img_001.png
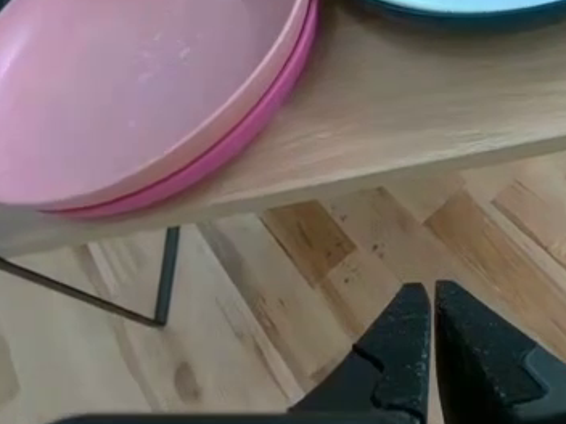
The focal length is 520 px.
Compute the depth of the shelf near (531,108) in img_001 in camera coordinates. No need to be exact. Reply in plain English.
The shelf near (531,108) in img_001 lies at roughly 0.19 meters from the camera.

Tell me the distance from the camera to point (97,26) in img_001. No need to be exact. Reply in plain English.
The depth of point (97,26) in img_001 is 0.32 meters.

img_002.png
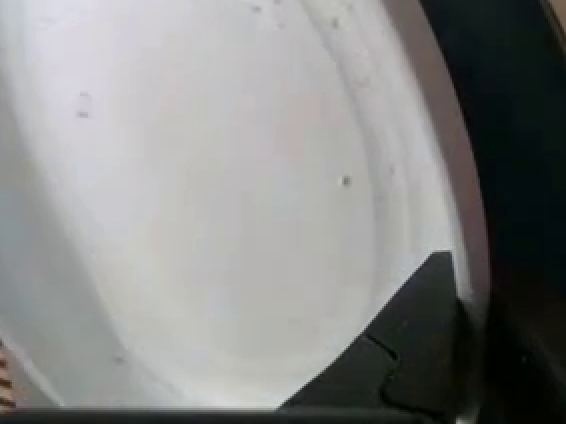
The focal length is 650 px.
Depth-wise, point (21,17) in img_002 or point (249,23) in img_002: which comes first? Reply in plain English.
Out of point (21,17) in img_002 and point (249,23) in img_002, closest to the camera is point (249,23) in img_002.

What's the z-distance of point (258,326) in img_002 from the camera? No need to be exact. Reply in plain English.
From the lens, point (258,326) in img_002 is about 0.15 meters away.

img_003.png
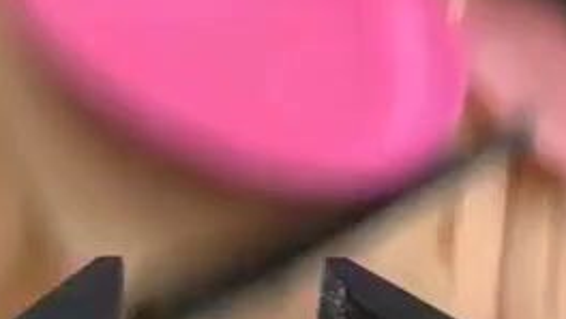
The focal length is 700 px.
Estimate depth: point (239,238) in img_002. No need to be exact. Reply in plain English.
Point (239,238) in img_002 sits 0.14 meters from the camera.

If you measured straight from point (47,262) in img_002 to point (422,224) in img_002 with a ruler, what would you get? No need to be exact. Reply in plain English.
distance from point (47,262) in img_002 to point (422,224) in img_002 is roughly 0.12 meters

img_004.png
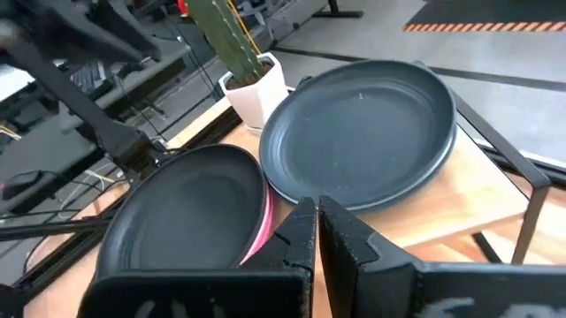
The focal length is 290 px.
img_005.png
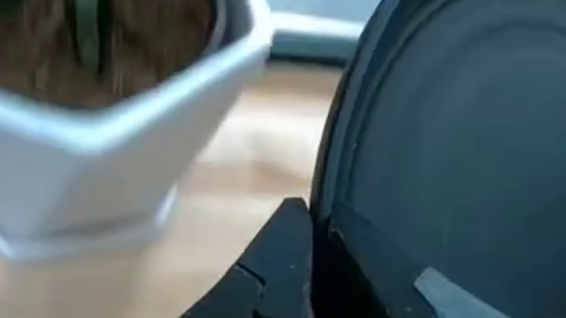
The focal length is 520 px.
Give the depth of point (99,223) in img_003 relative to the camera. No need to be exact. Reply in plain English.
The image puts point (99,223) in img_003 at a depth of 0.21 meters.

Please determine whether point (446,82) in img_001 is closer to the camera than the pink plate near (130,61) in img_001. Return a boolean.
true

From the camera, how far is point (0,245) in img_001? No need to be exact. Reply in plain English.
In camera coordinates, point (0,245) in img_001 has a depth of 0.30 meters.

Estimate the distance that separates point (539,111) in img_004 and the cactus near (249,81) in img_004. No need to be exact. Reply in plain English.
A straight line from point (539,111) in img_004 to the cactus near (249,81) in img_004 would be 1.65 meters long.

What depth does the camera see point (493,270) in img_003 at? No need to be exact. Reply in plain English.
The depth of point (493,270) in img_003 is 0.56 meters.

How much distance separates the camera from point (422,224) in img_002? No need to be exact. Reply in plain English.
Point (422,224) in img_002 has a depth from the camera of 0.10 meters.

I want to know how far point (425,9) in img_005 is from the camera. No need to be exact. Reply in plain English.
The camera is separated from point (425,9) in img_005 by 0.12 meters.

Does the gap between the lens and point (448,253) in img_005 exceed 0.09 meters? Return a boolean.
true

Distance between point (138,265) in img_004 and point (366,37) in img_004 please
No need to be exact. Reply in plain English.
Going straight from point (138,265) in img_004 to point (366,37) in img_004 covers 2.97 meters.

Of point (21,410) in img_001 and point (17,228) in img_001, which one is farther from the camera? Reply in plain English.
Between point (17,228) in img_001 and point (21,410) in img_001, the more distant from the lens is point (21,410) in img_001.

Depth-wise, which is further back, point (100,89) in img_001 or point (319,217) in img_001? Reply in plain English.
Of point (100,89) in img_001 and point (319,217) in img_001, the more distant from the viewpoint is point (319,217) in img_001.

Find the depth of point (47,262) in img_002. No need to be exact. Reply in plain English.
Along the camera's viewing axis, point (47,262) in img_002 is 0.19 meters out.

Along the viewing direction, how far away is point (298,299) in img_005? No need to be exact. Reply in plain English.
Point (298,299) in img_005 sits 0.07 meters from the camera.

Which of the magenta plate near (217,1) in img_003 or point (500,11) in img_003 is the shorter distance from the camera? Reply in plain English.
Out of the magenta plate near (217,1) in img_003 and point (500,11) in img_003, closest to the camera is the magenta plate near (217,1) in img_003.

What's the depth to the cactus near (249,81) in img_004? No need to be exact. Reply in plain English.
The cactus near (249,81) in img_004 is at a depth of 0.61 meters.

